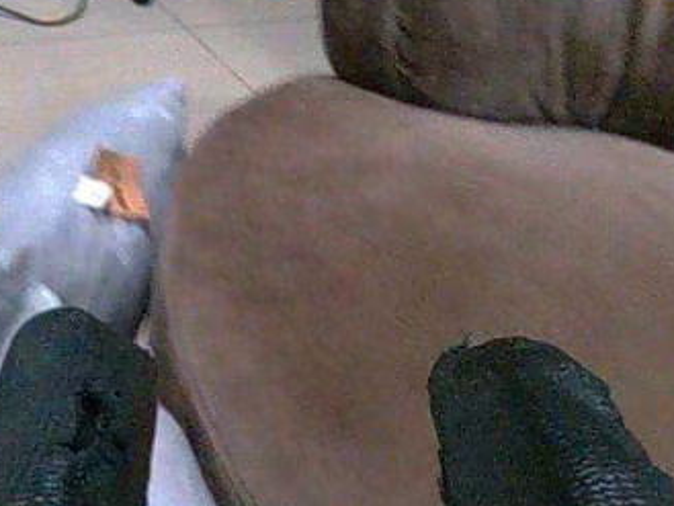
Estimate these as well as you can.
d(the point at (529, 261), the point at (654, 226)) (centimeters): 12
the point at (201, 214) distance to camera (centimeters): 50
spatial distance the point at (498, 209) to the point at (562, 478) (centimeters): 44
